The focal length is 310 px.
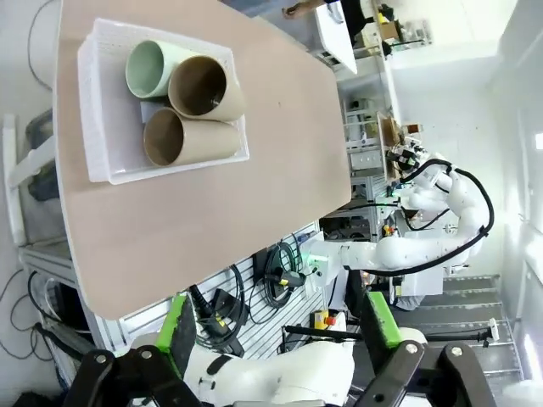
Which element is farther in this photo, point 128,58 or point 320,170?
point 320,170

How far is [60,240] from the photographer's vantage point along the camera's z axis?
3.332 feet

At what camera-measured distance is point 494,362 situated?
2.94 m

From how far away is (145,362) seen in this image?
0.09 meters

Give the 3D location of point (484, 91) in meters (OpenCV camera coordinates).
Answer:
(3.483, -1.897, 3.881)

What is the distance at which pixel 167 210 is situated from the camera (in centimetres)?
48.0

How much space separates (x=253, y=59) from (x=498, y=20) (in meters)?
4.78

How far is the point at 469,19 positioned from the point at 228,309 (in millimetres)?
5010

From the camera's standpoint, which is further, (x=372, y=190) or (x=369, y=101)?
(x=369, y=101)

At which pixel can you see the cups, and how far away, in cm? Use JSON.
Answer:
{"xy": [191, 114], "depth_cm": 40.0}

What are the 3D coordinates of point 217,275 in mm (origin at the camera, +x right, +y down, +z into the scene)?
(-137, 175, 766)

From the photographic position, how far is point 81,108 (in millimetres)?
348

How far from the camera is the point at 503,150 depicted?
3.91m

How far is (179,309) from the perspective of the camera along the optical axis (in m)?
0.12

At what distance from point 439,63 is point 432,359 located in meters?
4.83

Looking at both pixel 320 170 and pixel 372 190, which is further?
pixel 372 190

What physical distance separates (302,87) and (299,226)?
1.482ft

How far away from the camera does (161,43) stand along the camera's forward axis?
36.5 centimetres
